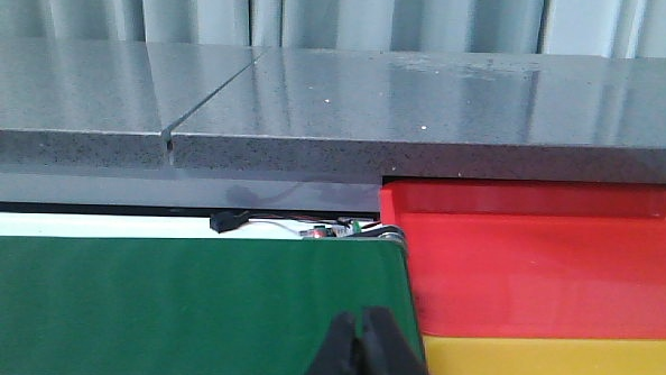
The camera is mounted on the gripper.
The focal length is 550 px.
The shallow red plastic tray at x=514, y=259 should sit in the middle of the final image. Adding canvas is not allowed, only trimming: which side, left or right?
left
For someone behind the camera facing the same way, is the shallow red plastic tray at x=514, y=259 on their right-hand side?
yes
